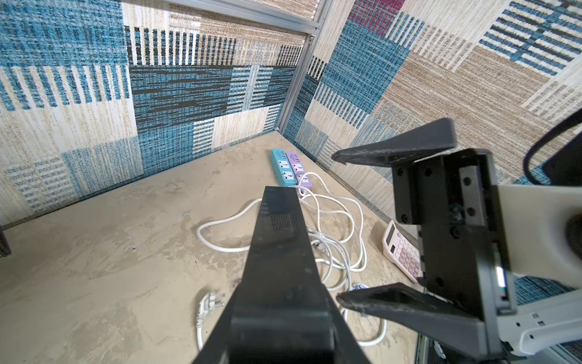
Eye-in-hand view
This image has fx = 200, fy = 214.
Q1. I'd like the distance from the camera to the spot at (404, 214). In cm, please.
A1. 19.7 cm

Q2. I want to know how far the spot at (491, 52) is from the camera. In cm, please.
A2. 47.0 cm

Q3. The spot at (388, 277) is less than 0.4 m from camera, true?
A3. No

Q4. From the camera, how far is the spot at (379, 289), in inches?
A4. 6.5 in

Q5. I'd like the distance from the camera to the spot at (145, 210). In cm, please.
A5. 45.0 cm

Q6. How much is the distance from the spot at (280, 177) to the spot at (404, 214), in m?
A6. 0.479 m

